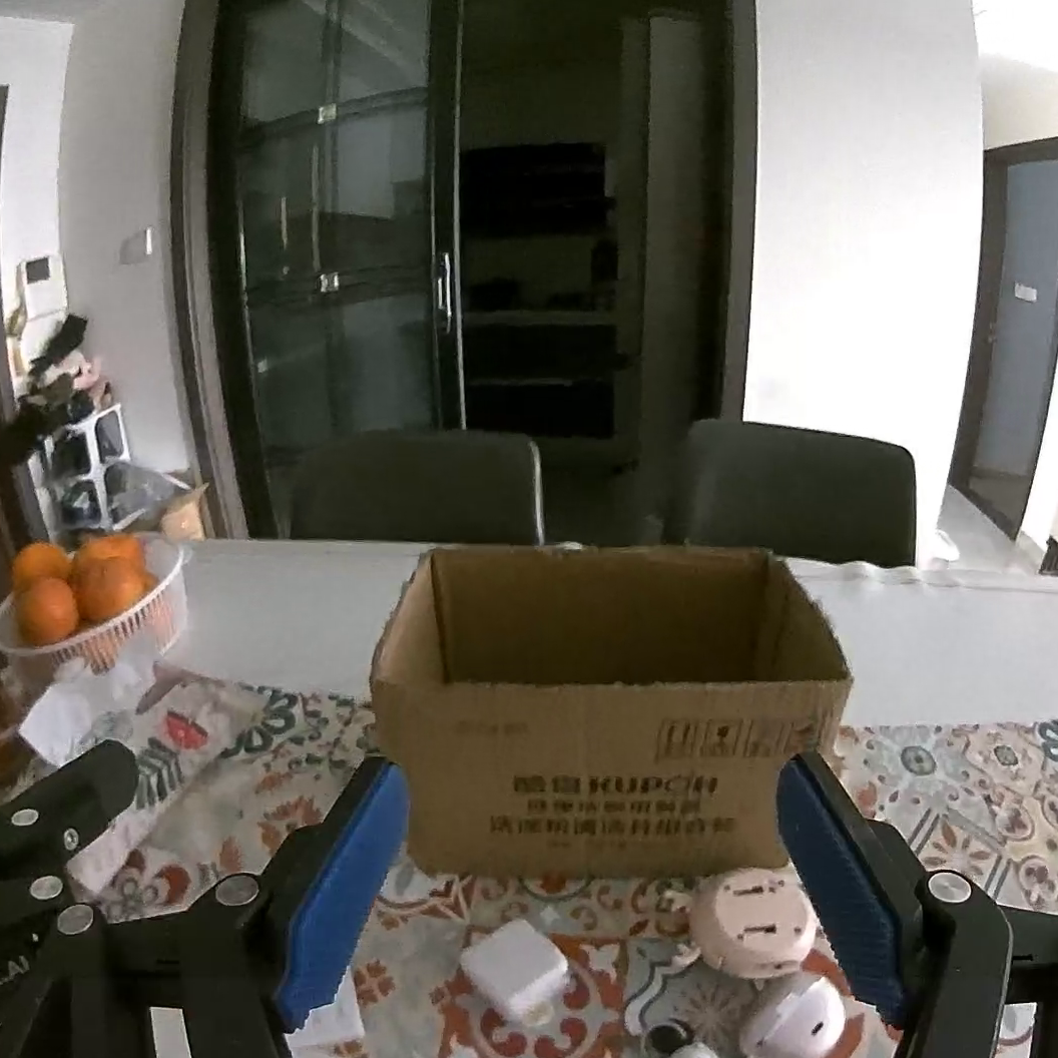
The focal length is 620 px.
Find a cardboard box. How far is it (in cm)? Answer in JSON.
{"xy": [577, 709], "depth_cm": 27.5}
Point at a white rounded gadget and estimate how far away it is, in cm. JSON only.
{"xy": [794, 1026], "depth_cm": 23.6}
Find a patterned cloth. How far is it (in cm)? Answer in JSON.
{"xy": [1039, 796], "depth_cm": 38.1}
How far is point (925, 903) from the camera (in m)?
0.07
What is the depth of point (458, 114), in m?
1.17
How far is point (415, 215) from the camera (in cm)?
133.4
